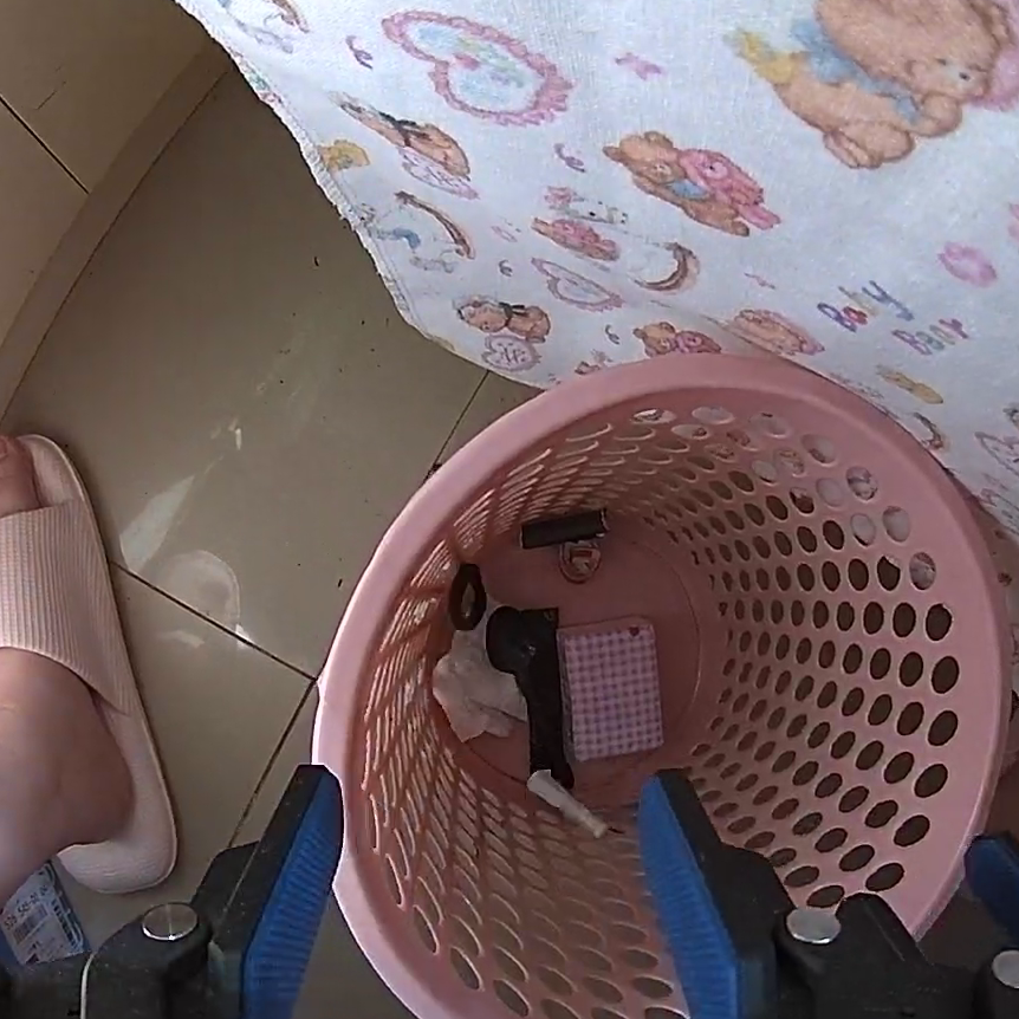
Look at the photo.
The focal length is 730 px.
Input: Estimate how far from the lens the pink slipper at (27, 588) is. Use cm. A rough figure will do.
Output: The depth is 32 cm.
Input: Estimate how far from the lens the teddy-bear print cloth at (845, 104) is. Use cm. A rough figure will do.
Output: The depth is 7 cm.
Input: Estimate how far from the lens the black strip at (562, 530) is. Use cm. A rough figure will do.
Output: The depth is 39 cm.
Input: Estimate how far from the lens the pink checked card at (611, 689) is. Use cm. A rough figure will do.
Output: The depth is 40 cm.
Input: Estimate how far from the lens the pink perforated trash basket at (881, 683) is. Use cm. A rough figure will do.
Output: The depth is 28 cm.
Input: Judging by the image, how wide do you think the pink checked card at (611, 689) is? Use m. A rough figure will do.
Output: Somewhere near 0.06 m.
